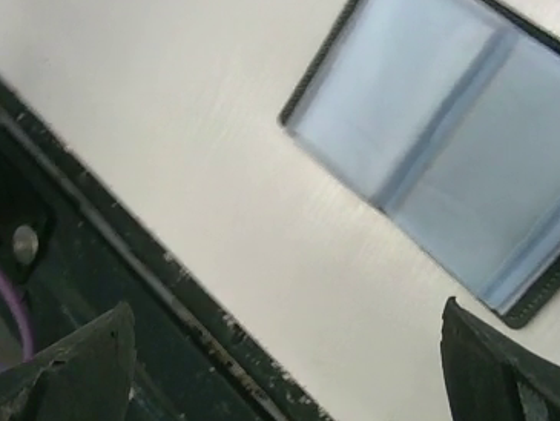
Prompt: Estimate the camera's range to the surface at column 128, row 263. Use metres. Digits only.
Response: 0.404

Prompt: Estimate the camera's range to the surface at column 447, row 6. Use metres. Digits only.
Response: 0.256

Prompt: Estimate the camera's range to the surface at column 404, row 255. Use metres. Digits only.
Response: 0.280

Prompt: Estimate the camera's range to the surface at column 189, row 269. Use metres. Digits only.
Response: 0.363

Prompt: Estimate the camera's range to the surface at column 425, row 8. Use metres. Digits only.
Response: 0.262

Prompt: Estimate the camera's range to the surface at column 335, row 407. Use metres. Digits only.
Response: 0.304

